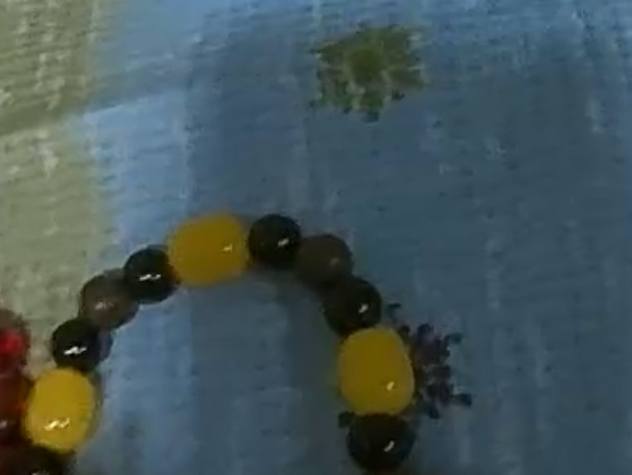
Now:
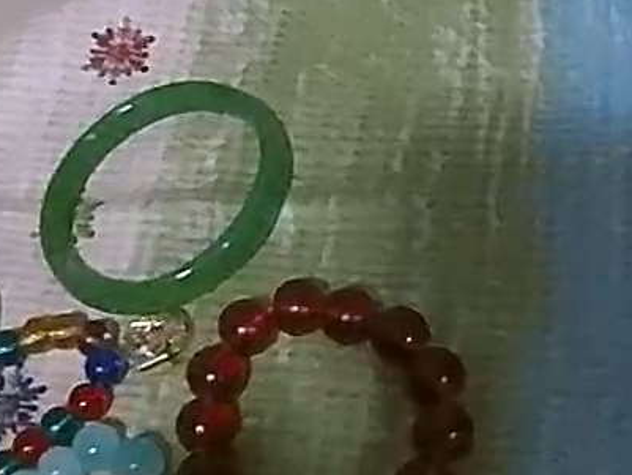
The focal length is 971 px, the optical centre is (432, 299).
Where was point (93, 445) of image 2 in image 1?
out of view
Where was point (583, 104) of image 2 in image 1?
out of view
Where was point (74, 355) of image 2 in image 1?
out of view
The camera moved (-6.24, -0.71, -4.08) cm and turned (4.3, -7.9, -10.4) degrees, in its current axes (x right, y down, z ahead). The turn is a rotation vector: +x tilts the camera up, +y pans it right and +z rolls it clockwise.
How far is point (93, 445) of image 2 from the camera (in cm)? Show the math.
Same point in image 1: out of view, so can't triangulate
Depth by eye: about 22.6 cm
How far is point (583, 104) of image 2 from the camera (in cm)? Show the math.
Same point in image 1: out of view, so can't triangulate
Depth by eye: about 25.1 cm
